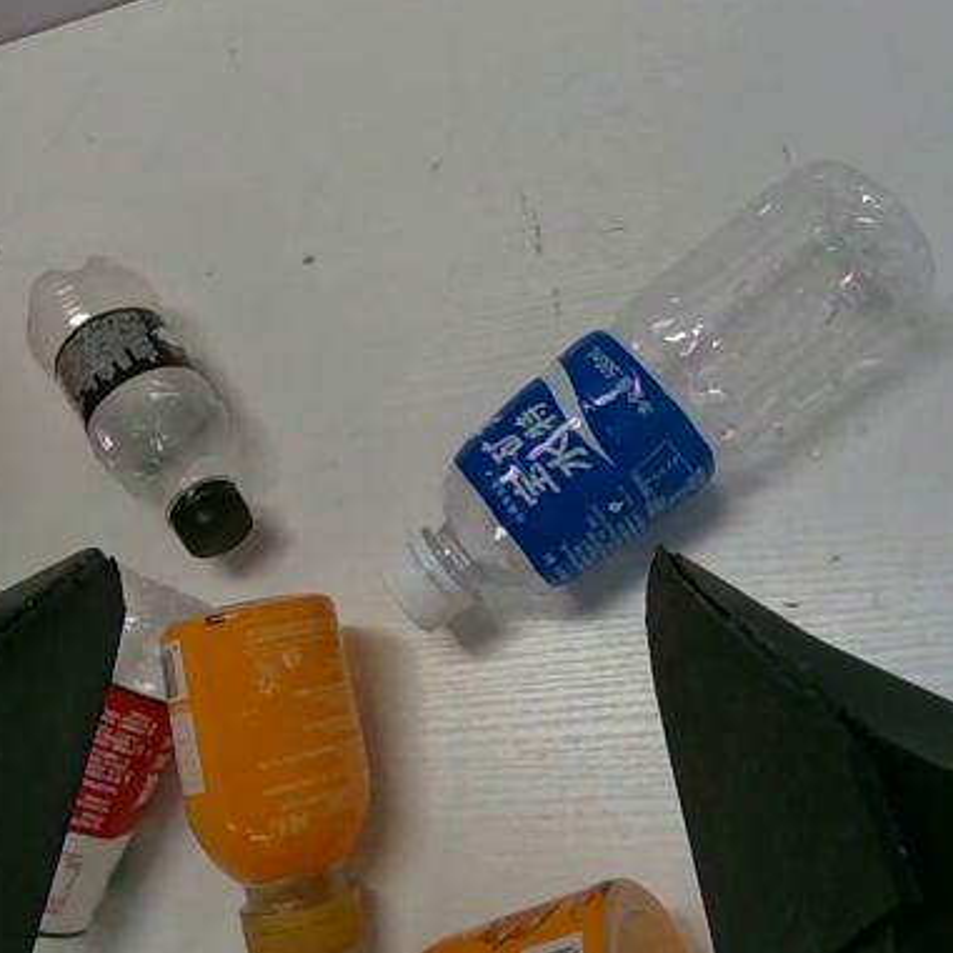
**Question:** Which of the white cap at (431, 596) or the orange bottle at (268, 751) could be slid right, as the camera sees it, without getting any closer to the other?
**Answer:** The white cap.

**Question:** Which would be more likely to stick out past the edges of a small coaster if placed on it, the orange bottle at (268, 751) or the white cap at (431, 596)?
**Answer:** The orange bottle.

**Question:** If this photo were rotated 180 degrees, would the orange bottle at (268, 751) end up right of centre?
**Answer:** Yes.

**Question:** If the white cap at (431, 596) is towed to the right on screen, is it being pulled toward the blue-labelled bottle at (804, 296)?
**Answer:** Yes.

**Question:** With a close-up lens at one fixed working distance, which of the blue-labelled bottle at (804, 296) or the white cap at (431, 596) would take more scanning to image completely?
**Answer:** The blue-labelled bottle.

